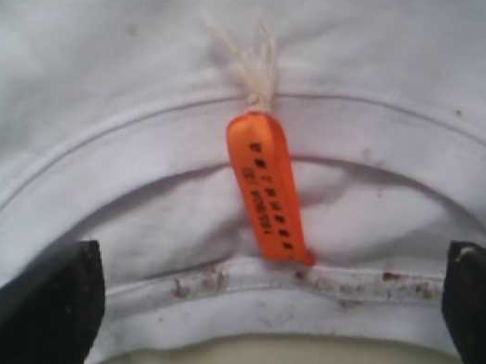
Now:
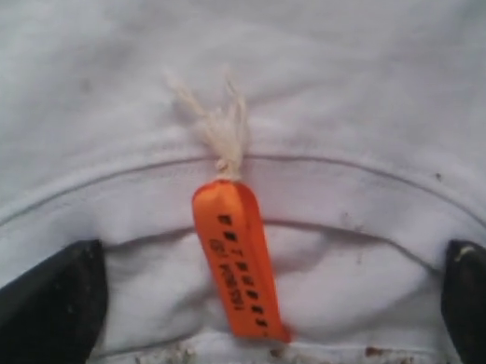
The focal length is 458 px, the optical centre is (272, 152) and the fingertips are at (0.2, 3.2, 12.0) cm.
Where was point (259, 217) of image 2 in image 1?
[287, 152]
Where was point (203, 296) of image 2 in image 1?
[236, 224]
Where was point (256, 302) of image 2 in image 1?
[283, 226]
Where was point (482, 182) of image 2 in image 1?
out of view
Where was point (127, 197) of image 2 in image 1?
[167, 135]
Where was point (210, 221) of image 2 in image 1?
[242, 149]
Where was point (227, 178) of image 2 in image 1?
[258, 109]
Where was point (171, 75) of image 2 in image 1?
[207, 16]
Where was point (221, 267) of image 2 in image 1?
[252, 194]
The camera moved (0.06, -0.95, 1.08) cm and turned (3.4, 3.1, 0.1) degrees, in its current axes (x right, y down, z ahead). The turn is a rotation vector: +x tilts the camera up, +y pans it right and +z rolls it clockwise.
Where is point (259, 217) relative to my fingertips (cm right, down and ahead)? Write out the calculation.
In image 1: (287, 152)
Lens distortion: small
Corrected for the turn = (287, 152) rotated by (-3.4, -3.1, -0.1) degrees = (262, 179)
Shift in y = 179 - 217 = -38 px
Pixels from centre = 179 - 152 = 27 px
Depth = (focal length * move down - pixels from centre * move ahead) / shift = (458 * (-0.95) - 27 * 1.08) / (-38) = (-435.1 - 29.16) / (-38) = -464.26 / (-38) = 12.2 cm
Right of the camera = (x - centre x) * depth / focal length = (259 - 272) * 12.2 / 458 = -0.3 cm
Down from the camera = (y - centre y) * depth / focal length = (217 - 152) * 12.2 / 458 = 1.7 cm
Offset = (right, down, depth) - fingertips = (-0.3, 1.7, 12.2) - (0.2, 3.2, 12.0) = (-0.5, -1.5, 0.2) cm
If I closed now, would that point be between the fingertips? maybe
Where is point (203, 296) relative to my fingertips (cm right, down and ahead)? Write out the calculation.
In image 1: (236, 224)
Lens distortion: small
Corrected for the turn = (236, 224) rotated by (-3.4, -3.1, -0.1) degrees = (211, 253)
Shift in y = 253 - 296 = -43 px
Pixels from centre = 253 - 152 = 101 px
Depth = (focal length * move down - pixels from centre * move ahead) / shift = (458 * (-0.95) - 101 * 1.08) / (-43) = (-435.1 - 109.08) / (-43) = -544.18 / (-43) = 12.7 cm
Right of the camera = (x - centre x) * depth / focal length = (203 - 272) * 12.7 / 458 = -1.9 cm
Down from the camera = (y - centre y) * depth / focal length = (296 - 152) * 12.7 / 458 = 4.0 cm
Offset = (right, down, depth) - fingertips = (-1.9, 4.0, 12.7) - (0.2, 3.2, 12.0) = (-2.1, 0.8, 0.7) cm
If I closed now, would that point be between the fingertips? maybe
